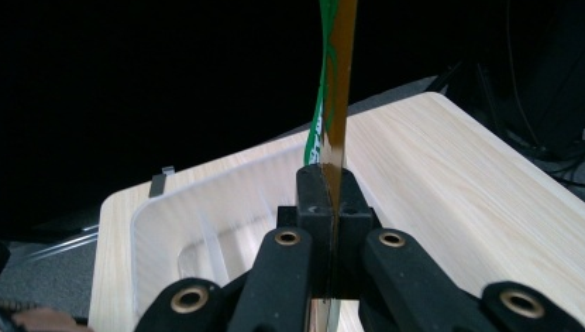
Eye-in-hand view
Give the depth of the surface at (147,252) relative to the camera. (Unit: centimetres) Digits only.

32.3

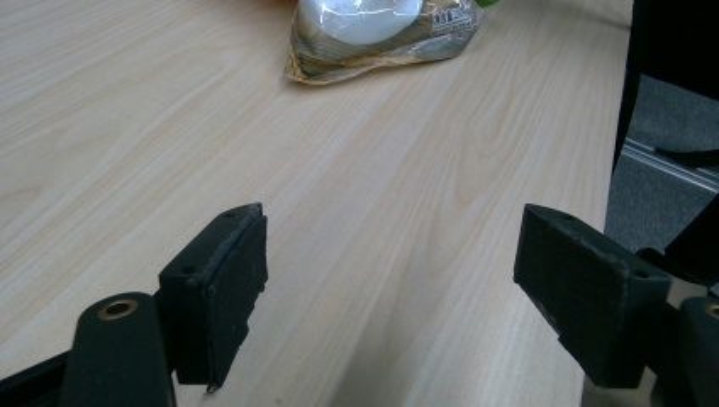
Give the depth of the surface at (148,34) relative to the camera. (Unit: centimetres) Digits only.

23.3

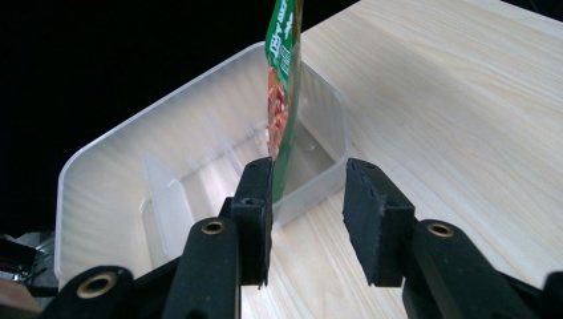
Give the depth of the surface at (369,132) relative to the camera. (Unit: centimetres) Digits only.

29.9

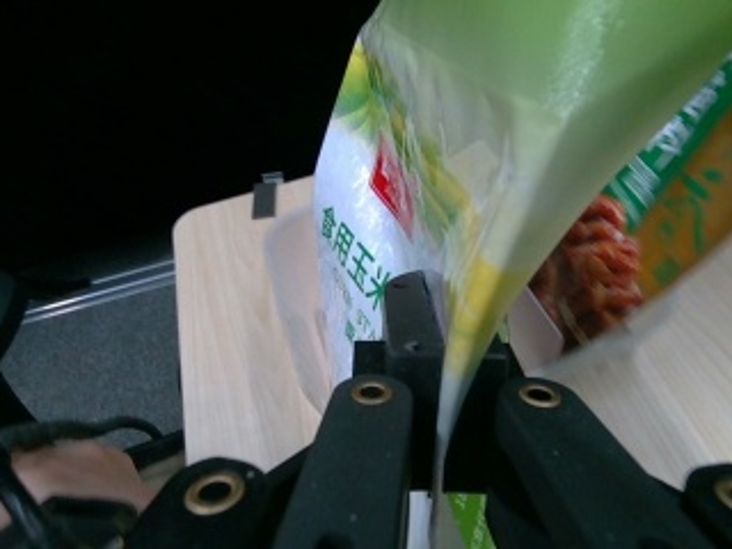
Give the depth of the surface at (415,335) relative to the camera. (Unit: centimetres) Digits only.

8.4

